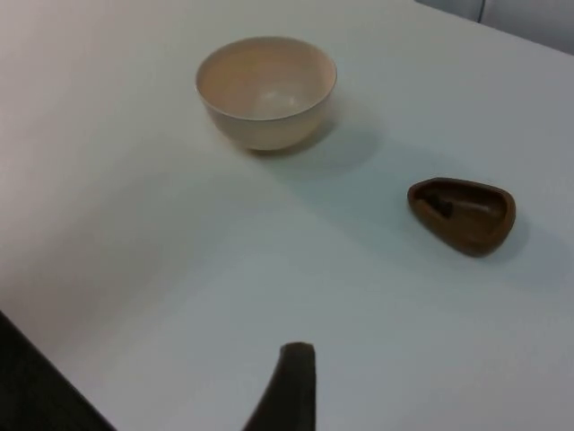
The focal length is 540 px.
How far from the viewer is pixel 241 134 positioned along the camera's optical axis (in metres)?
0.54

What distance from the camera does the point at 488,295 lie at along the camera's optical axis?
459 millimetres

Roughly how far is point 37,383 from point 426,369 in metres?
0.29

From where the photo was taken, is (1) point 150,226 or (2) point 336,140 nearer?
(1) point 150,226

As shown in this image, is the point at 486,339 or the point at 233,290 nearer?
the point at 486,339

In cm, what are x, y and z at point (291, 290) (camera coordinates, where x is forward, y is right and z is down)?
(46.7, 0.5, 5.1)

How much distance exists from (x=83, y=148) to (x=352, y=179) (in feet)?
0.95

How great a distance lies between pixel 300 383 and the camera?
0.10 metres

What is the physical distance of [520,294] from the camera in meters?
0.46

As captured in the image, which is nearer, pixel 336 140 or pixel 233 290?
pixel 233 290

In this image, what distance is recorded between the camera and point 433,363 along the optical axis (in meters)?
0.42

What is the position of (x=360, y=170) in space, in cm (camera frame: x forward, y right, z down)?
(56.5, 7.8, -6.3)

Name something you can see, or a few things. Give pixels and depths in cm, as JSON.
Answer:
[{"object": "cup", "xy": [462, 215], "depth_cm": 50.9}, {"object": "bowl", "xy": [266, 90], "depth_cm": 63.0}, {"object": "table", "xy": [108, 341], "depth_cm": 43.9}]

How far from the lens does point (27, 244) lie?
1.662 feet

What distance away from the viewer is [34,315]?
17.97 inches

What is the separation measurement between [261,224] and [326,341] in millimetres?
137

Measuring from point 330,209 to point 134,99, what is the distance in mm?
288

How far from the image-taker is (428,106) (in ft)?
2.08
